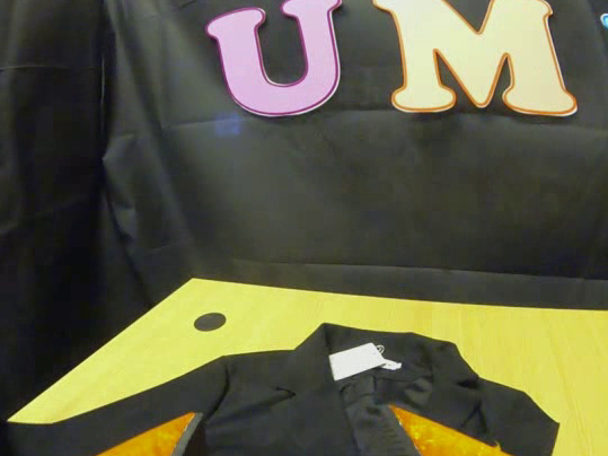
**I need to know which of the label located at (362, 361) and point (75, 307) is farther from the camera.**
Point (75, 307), it's more distant.

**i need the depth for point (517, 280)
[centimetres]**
Roughly 68.2 centimeters.

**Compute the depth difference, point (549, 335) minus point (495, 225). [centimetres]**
Estimated -29.6 centimeters.

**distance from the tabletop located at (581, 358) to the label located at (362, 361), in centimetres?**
The distance is about 27.9 centimeters.

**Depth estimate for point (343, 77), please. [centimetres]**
Its depth is about 70.2 centimeters.

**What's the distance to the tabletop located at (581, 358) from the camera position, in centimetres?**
Somewhere near 33.0 centimeters.

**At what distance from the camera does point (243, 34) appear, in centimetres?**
Roughly 73.2 centimeters from the viewpoint.

